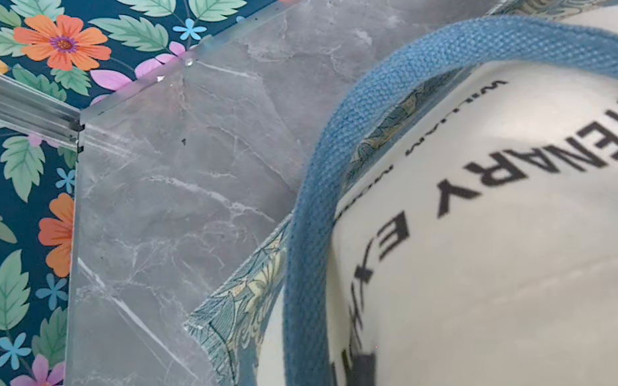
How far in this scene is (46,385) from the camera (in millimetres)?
552

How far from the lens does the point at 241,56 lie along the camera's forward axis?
502 mm

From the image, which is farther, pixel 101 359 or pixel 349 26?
pixel 101 359

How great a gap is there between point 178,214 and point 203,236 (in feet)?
0.141

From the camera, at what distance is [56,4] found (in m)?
0.485

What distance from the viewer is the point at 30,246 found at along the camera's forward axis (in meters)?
0.580

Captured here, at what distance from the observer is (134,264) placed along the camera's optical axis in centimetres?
50.3

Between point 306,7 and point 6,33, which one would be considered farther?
point 6,33

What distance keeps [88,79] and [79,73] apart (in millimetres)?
13

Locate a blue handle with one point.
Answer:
(533, 41)

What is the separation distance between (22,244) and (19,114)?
0.142 metres

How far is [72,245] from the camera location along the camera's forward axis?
564mm

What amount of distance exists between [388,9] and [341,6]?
0.056 metres

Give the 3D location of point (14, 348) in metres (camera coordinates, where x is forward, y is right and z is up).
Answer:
(0.543, -0.289, -0.141)

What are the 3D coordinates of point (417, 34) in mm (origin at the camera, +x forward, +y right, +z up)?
(392, 102, 140)

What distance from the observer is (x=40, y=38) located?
1.716 feet

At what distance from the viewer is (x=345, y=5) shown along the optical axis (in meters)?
0.444
